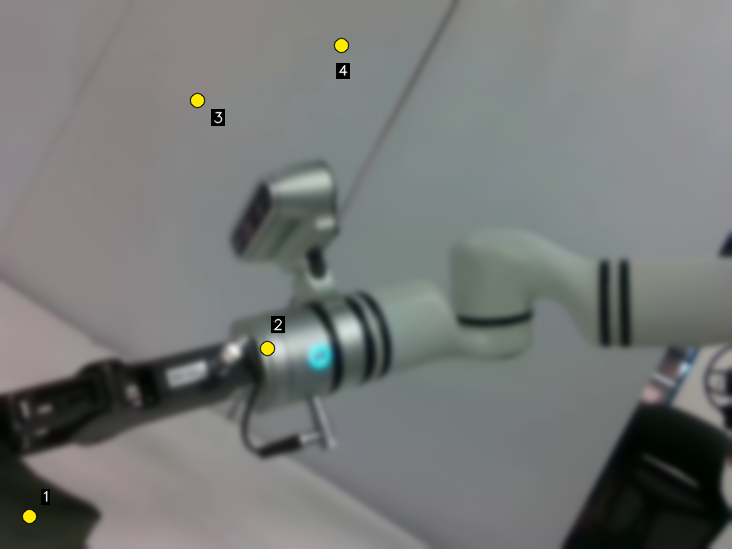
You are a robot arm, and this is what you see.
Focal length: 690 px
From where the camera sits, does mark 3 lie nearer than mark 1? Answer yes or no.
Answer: no
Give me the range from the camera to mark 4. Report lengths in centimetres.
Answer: It's roughly 87.0cm from the lens.
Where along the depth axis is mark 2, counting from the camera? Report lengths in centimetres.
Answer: Around 43.4cm.
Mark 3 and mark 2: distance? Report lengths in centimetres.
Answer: Somewhere around 55.5cm.
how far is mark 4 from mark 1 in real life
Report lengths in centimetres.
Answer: I'd say 66.3cm.
